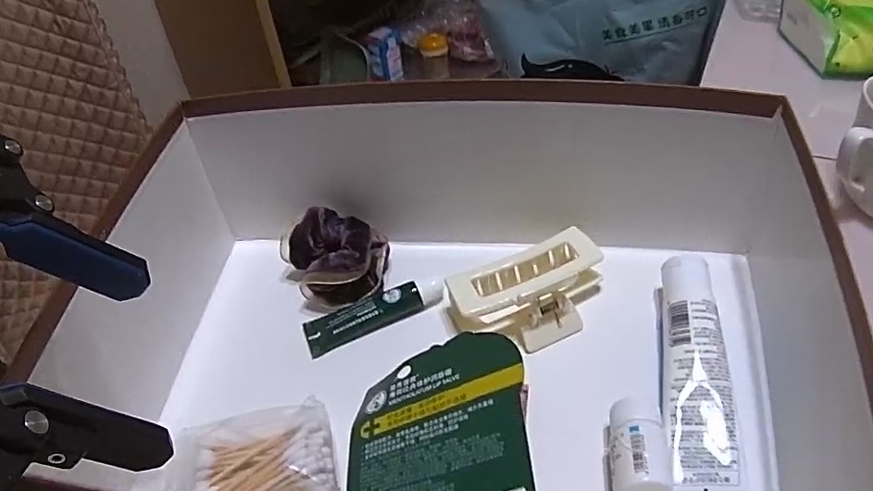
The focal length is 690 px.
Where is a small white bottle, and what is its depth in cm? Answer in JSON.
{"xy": [637, 454], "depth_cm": 30.0}
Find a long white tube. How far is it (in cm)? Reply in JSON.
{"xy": [702, 394], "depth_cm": 32.6}
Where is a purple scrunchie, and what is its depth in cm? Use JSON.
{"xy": [336, 255], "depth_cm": 38.8}
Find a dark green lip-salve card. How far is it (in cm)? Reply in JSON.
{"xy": [442, 449], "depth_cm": 29.8}
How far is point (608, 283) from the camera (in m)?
0.397
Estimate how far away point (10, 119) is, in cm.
84.4
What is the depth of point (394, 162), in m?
0.386
